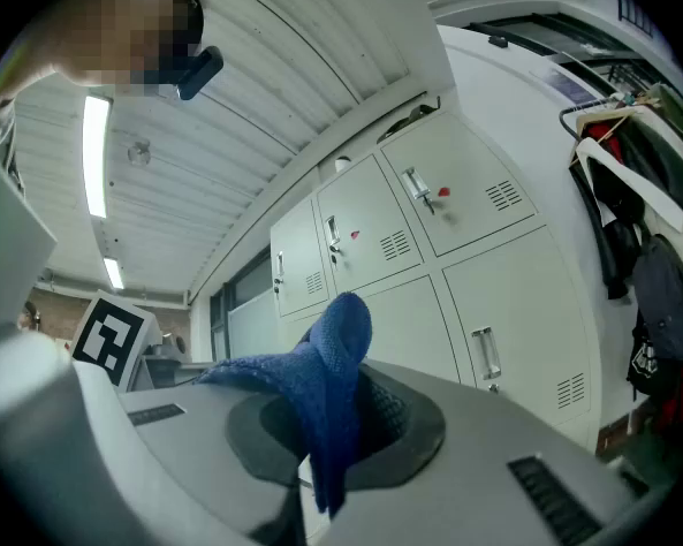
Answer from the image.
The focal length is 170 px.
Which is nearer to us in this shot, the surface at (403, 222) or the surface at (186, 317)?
surface at (403, 222)
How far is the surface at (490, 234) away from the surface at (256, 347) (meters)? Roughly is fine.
2.7
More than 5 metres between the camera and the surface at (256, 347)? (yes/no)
No.
